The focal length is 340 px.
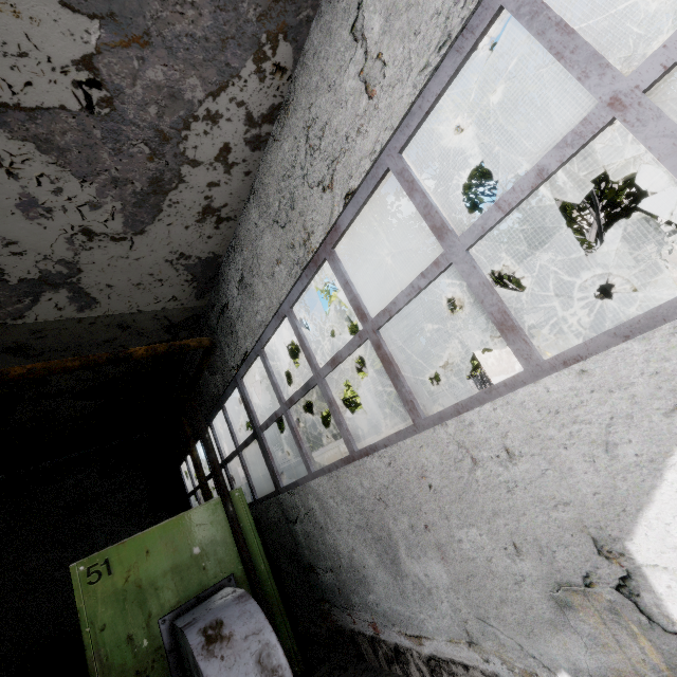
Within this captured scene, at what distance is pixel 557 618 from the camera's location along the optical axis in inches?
106

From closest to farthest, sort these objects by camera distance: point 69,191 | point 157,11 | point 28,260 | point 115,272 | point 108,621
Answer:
point 157,11 → point 108,621 → point 69,191 → point 28,260 → point 115,272

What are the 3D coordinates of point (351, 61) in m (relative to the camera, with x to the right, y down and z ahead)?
(0.13, -2.75, 3.37)

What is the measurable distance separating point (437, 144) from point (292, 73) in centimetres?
399

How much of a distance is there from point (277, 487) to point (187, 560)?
222cm

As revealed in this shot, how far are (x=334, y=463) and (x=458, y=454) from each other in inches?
84.3

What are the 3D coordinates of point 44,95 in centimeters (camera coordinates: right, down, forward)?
(-281, -233, 324)

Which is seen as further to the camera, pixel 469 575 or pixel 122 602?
pixel 122 602

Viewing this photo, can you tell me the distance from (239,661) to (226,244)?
5.68 m

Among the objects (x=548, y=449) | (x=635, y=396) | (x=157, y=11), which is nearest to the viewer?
(x=635, y=396)

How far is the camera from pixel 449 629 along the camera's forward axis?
142 inches

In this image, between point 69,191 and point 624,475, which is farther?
point 69,191

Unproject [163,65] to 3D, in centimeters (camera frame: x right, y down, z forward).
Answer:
(-178, -278, 344)

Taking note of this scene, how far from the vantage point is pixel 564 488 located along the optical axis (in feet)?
8.21

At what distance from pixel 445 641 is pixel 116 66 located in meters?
6.80

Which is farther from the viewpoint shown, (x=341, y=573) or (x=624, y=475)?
(x=341, y=573)

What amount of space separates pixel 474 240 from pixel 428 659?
15.3ft

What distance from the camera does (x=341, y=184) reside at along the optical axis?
3.76m

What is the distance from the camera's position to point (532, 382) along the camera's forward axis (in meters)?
2.59

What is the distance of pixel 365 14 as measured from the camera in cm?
315

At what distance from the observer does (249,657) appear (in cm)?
307

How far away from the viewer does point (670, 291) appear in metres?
18.2

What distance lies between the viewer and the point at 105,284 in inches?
224
